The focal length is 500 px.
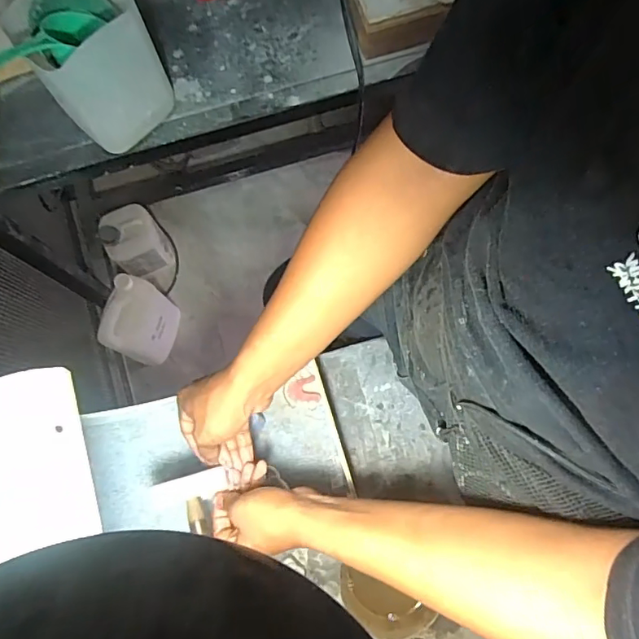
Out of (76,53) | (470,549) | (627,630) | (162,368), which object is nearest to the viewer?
(627,630)

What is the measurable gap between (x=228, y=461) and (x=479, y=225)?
1.200 feet

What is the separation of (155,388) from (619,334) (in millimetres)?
1268

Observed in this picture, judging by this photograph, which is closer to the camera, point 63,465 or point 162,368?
point 63,465

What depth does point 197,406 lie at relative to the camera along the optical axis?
1.597 feet

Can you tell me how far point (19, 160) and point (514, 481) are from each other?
2.649 ft

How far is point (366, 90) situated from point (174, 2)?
355 mm

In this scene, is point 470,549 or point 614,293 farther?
point 470,549

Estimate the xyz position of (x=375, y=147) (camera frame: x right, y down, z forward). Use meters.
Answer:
(0.043, -0.129, 0.384)

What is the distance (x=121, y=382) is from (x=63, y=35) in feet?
2.691

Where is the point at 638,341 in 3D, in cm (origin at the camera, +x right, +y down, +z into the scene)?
(17.8, 1.3, 27.8)

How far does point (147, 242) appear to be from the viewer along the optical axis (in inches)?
51.89

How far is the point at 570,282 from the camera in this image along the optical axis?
0.990 ft

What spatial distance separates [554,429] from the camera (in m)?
0.330

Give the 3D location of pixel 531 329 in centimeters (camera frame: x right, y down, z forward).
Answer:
(13.7, 0.7, 32.2)

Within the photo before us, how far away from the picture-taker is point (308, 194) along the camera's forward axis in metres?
1.522

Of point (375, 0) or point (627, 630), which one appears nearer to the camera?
point (627, 630)

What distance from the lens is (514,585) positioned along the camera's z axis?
13.63 inches

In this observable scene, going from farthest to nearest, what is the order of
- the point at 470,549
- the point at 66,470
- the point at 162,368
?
1. the point at 162,368
2. the point at 470,549
3. the point at 66,470

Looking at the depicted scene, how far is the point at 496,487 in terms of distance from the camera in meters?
0.438

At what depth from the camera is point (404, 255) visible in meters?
0.424

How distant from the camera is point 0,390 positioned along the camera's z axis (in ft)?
1.122

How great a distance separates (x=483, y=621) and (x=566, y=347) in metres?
0.207
